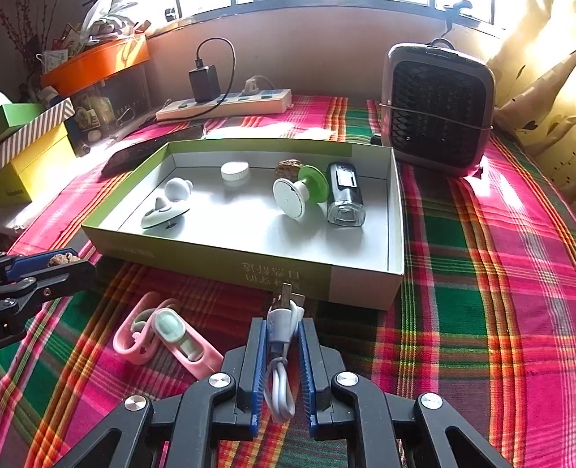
Given 300 mm, is the box at column 262, row 271 nearer the camera than that? -> Yes.
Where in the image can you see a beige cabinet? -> I don't see a beige cabinet.
If I'm looking through this camera, how far away is the spot at column 201, row 409? -> ~60 mm.
